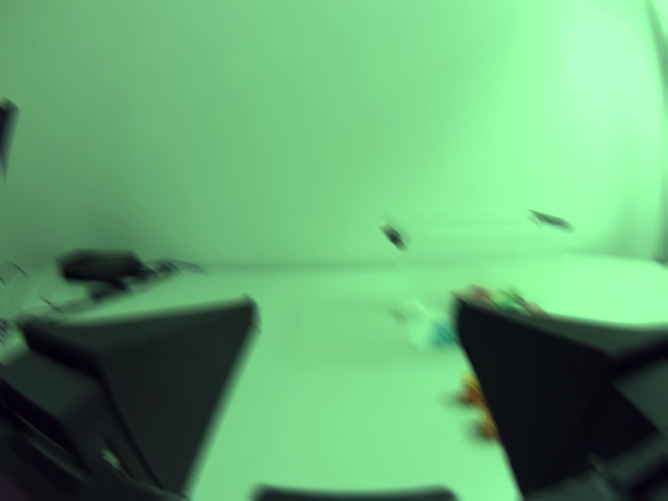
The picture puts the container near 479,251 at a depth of 14.8 inches.
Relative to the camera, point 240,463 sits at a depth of 9.3 inches.
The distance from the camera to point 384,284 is 27.4 inches.
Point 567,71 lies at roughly 26.7 inches from the camera.
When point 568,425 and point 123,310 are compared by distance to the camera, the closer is point 568,425.
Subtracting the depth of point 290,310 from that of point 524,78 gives 4.8 inches.
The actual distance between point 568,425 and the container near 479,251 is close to 14.3 inches.
